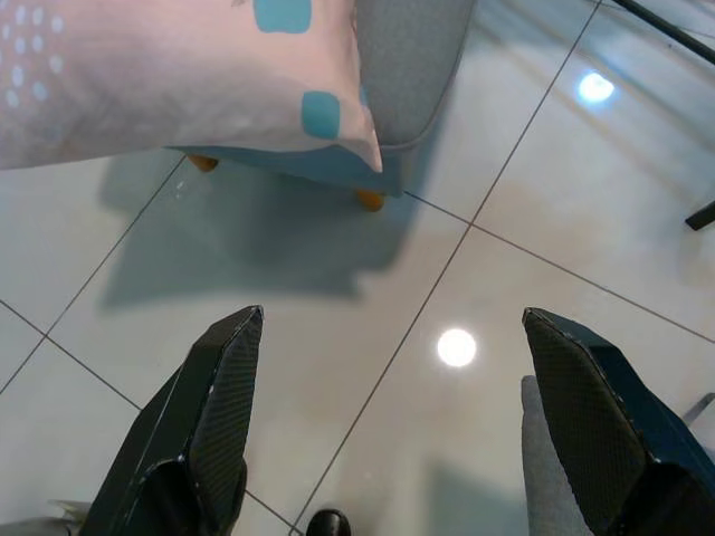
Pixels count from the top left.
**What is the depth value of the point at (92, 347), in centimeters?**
86.5cm

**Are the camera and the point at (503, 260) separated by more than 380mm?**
yes

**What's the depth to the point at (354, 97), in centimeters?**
40.2cm

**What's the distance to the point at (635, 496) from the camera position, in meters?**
0.070m

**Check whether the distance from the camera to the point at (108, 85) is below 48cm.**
yes

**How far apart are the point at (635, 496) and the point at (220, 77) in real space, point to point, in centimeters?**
39.1cm

